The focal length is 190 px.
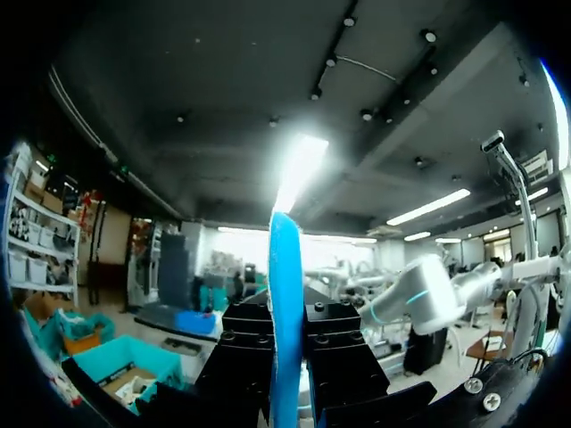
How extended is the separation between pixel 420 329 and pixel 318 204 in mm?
3535

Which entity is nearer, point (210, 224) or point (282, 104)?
point (282, 104)

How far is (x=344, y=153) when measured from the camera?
2.666 meters

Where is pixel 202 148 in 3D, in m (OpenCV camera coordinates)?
(-1.400, -1.132, 2.638)

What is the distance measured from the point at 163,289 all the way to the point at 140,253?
285.3 centimetres

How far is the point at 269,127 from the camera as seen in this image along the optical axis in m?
2.325

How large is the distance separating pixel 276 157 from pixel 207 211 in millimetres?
2672

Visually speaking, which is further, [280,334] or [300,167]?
[300,167]

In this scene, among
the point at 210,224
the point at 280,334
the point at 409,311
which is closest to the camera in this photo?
the point at 280,334

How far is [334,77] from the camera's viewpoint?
1.489m

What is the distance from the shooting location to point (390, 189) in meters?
3.082

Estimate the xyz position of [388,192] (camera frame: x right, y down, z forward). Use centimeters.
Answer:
(184.3, -51.0, 319.5)

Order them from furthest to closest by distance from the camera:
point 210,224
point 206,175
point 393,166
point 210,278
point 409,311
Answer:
point 210,224 > point 206,175 > point 393,166 > point 210,278 > point 409,311

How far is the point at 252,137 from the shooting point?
99.50 inches

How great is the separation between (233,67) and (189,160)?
6.478 feet

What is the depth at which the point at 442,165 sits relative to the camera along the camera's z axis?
93.92 inches

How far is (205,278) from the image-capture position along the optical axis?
75.72 inches

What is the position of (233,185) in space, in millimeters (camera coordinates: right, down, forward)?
(-1176, -704, 3719)

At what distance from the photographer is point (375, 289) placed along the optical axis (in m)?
1.745

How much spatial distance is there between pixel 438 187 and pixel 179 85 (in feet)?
14.327

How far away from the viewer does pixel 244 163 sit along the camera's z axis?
9.932ft

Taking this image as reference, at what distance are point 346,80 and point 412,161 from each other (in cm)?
182.0

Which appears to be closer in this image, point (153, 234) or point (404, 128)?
point (404, 128)
